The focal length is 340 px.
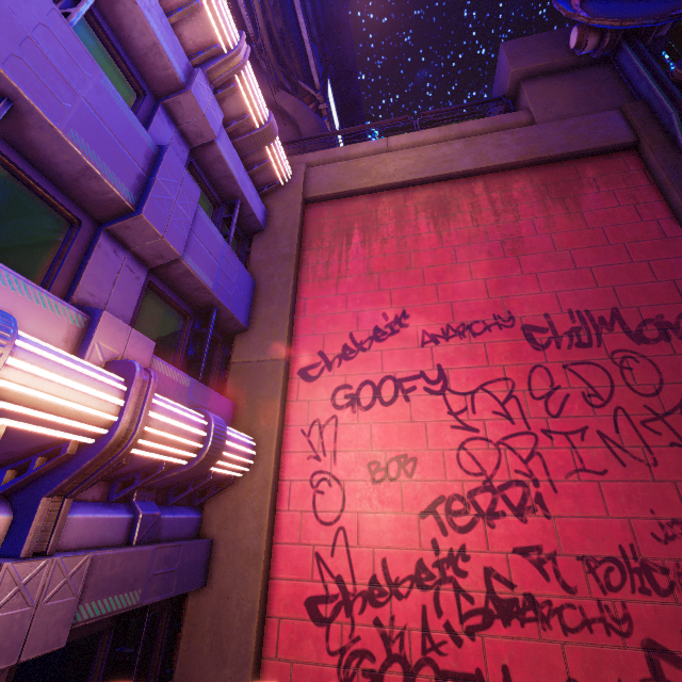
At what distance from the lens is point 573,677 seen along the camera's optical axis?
438cm

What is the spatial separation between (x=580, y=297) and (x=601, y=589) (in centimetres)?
480

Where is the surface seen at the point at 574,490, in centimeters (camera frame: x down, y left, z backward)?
(231, -361, -527)

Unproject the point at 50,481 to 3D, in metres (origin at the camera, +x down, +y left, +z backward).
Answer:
(1.37, 2.83, -3.33)

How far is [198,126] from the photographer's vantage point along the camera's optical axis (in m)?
6.45

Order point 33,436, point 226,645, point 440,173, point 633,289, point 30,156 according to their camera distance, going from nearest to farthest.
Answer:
1. point 33,436
2. point 30,156
3. point 226,645
4. point 633,289
5. point 440,173

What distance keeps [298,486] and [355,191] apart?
7375mm

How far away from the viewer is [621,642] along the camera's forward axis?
14.5 ft

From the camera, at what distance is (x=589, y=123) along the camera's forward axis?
328 inches

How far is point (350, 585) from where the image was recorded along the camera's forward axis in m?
5.34

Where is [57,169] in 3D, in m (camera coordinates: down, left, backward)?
(-2.01, 3.33, -4.00)

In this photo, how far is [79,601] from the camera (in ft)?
11.5

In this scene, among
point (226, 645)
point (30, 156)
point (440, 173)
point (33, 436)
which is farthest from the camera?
point (440, 173)

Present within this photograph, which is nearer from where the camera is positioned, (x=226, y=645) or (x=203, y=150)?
(x=226, y=645)

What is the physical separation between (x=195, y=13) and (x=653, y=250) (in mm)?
9881

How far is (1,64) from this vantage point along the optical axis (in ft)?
10.5

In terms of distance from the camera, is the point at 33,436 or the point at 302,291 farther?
the point at 302,291

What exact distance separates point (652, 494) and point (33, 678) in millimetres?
8142

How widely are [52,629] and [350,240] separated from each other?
807 centimetres

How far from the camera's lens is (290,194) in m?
9.42

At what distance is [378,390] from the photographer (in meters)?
6.67

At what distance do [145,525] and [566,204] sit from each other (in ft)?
32.9
